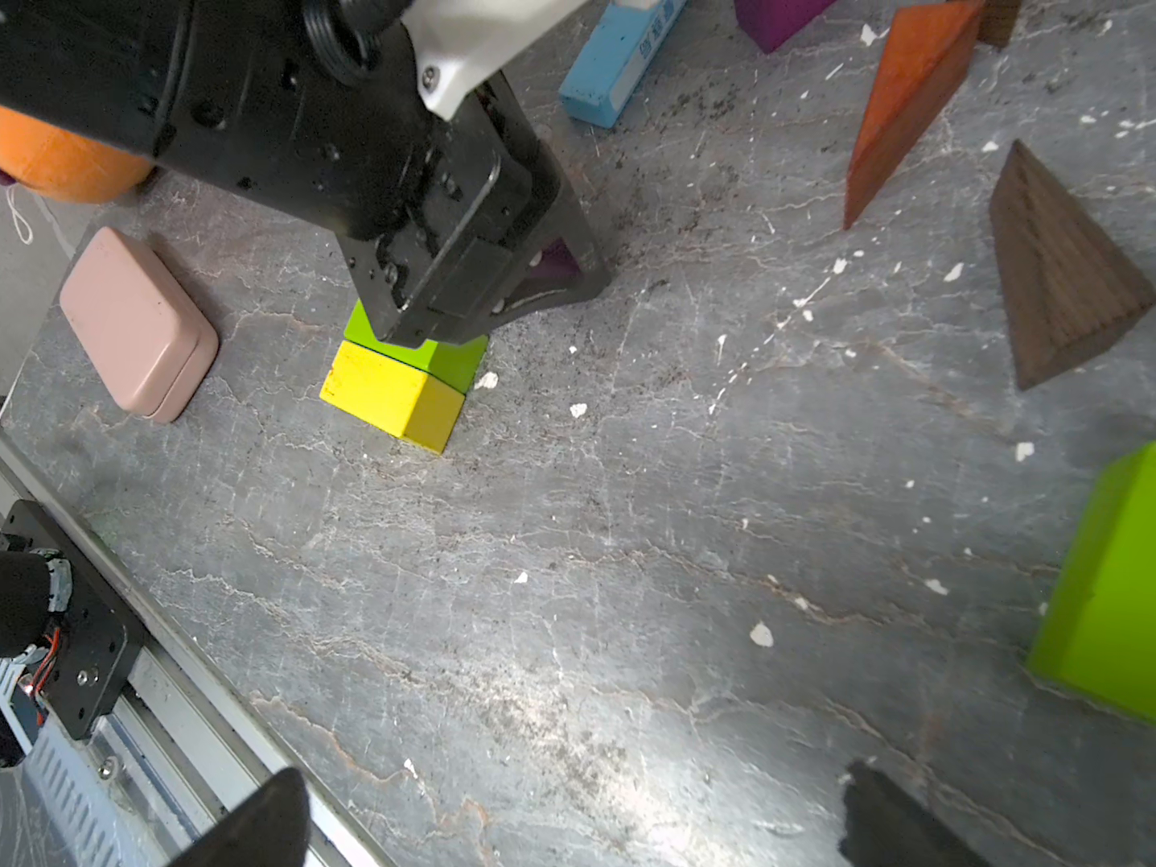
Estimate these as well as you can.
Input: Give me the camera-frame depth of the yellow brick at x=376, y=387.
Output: About 24.7 cm.
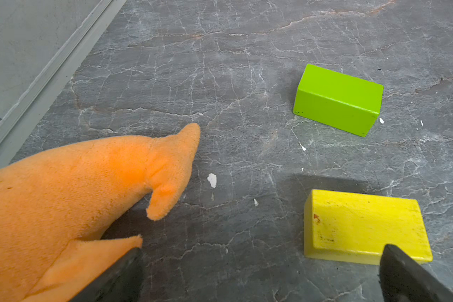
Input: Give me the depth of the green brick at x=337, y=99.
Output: About 17.0 cm.
